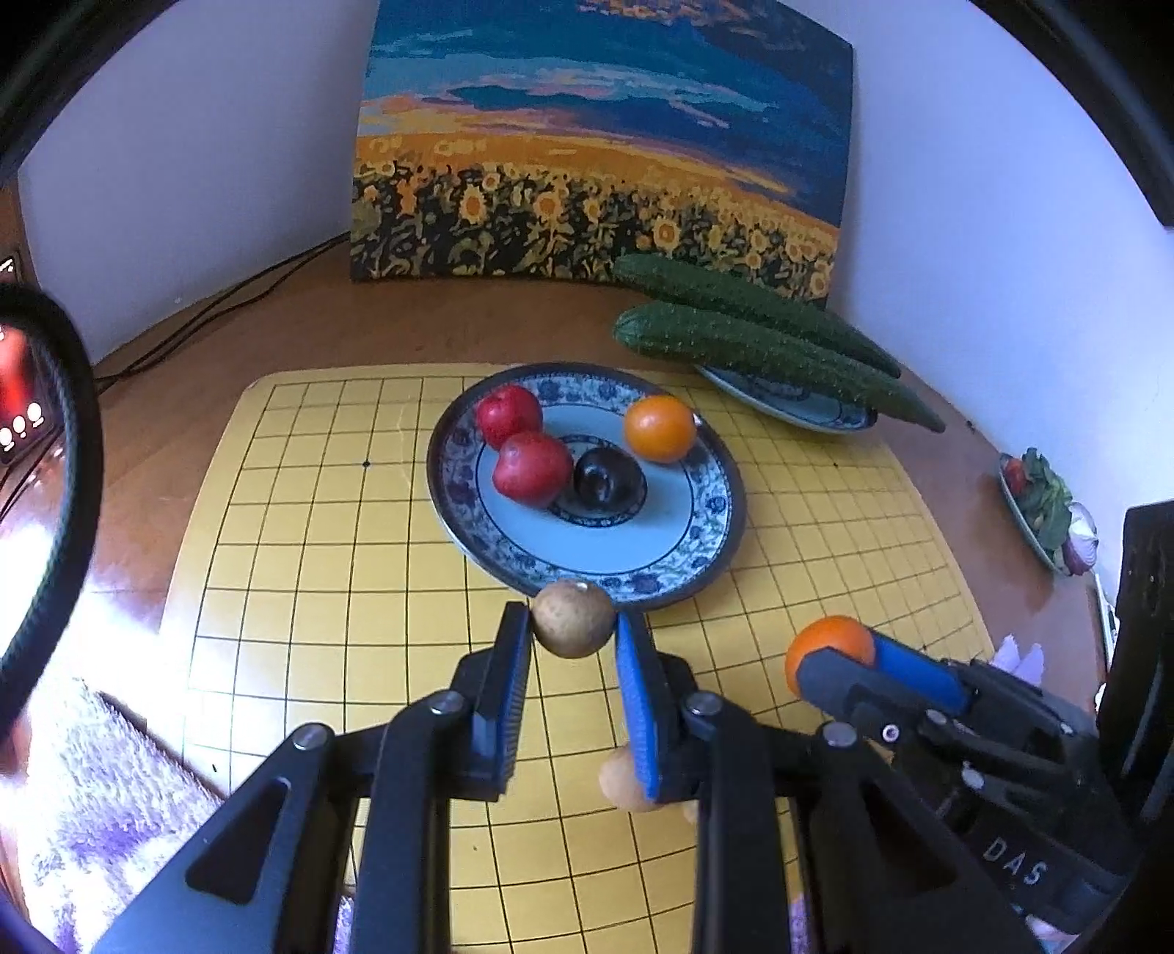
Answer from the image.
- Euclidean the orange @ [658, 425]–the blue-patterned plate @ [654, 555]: 6.0 centimetres
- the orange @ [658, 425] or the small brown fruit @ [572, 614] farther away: the orange
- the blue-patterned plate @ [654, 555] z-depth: 19.0 centimetres
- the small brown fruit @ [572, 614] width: 2.1 centimetres
